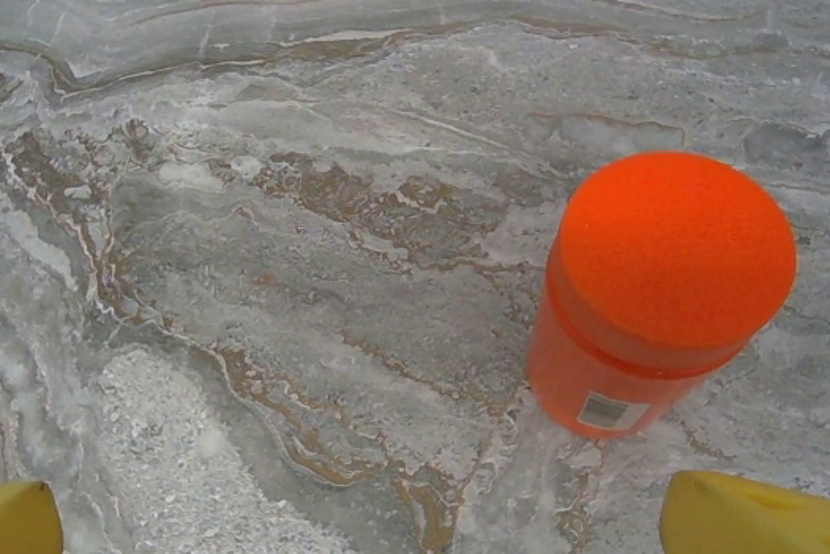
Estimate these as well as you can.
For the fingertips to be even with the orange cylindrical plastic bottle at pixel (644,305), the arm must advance 5.0 centimeters.
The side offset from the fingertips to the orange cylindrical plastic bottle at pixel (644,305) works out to 6.4 centimeters to the right.
